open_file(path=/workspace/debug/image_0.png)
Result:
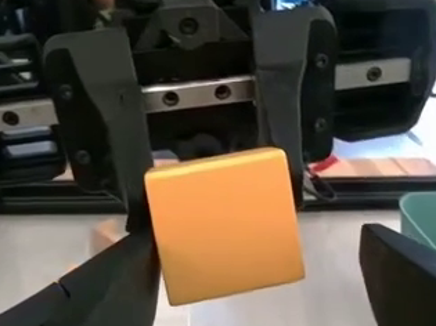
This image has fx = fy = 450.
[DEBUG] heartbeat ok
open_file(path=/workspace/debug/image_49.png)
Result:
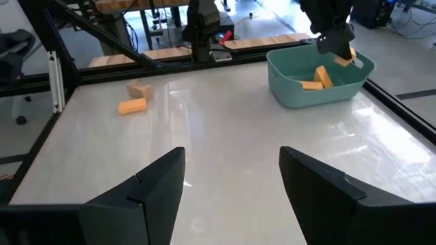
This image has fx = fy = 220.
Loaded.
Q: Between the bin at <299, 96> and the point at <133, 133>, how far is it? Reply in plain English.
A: The segment joining the point at <133, 133> and the bin at <299, 96> has a length of 34.5cm.
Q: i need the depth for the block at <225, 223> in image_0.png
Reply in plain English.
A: The block at <225, 223> in image_0.png has a depth from the camera of 9.3cm.
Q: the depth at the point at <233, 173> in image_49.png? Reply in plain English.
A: The point at <233, 173> in image_49.png lies at roughly 36.2cm from the camera.
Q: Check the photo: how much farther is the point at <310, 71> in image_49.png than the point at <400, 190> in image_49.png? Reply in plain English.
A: Relative to the camera, the point at <310, 71> in image_49.png is deeper than the point at <400, 190> in image_49.png by 23.9cm.
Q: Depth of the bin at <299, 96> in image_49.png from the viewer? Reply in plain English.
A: The distance from the camera to the bin at <299, 96> in image_49.png is 44.5cm.
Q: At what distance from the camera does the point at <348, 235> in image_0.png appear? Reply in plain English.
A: The point at <348, 235> in image_0.png appears at a camera distance of 55.0cm.
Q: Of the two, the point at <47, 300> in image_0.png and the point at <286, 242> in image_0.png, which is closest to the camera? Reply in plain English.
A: In the comparison between the point at <47, 300> in image_0.png and the point at <286, 242> in image_0.png, the closer to the camera is the point at <47, 300> in image_0.png.
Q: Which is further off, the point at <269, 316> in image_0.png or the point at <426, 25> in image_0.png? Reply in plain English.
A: Measured from the camera, the farther of the point at <269, 316> in image_0.png and the point at <426, 25> in image_0.png is the point at <269, 316> in image_0.png.
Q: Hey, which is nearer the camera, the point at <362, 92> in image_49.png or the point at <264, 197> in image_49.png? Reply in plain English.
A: Of the point at <362, 92> in image_49.png and the point at <264, 197> in image_49.png, the lower depth value goes to the point at <264, 197> in image_49.png.
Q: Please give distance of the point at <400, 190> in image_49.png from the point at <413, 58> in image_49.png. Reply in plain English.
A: The point at <400, 190> in image_49.png and the point at <413, 58> in image_49.png are 272.4cm apart.
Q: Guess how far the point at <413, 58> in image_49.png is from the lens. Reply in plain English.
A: As far as I can tell, the point at <413, 58> in image_49.png is 226.1cm from the camera.
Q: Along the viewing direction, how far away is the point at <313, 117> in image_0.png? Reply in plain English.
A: In camera coordinates, the point at <313, 117> in image_0.png has a depth of 16.5cm.
